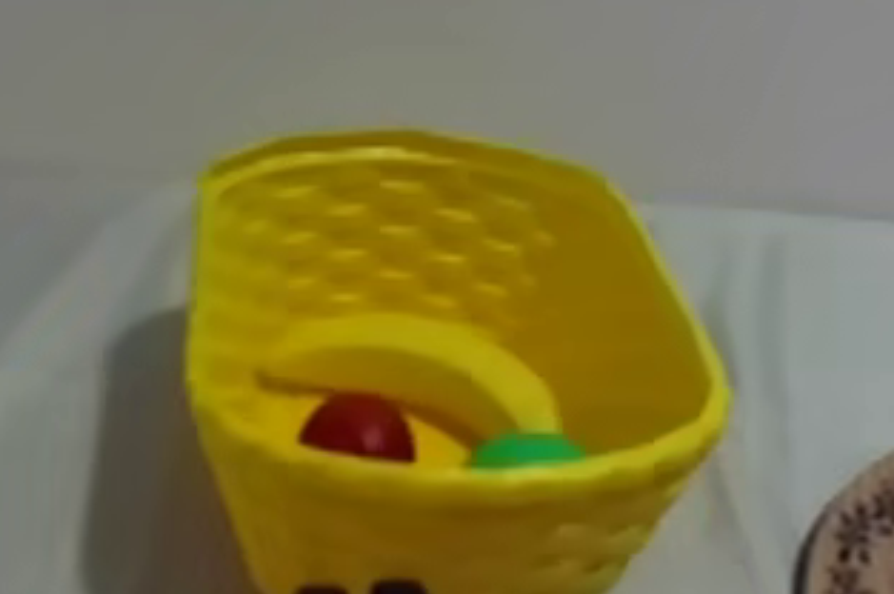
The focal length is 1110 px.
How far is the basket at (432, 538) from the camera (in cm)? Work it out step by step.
Actual size: about 18.4 cm
Edges: (188, 375), (726, 415)
Size in the image = sqrt((726 - 188)^2 + (415 - 375)^2) = 539 px
Distance from the camera = focal length * actual size / size in the image = 1110 * 18.4 / 539 = 37.9 cm
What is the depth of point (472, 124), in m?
0.688
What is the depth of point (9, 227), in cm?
66.8
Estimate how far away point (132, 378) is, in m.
0.544
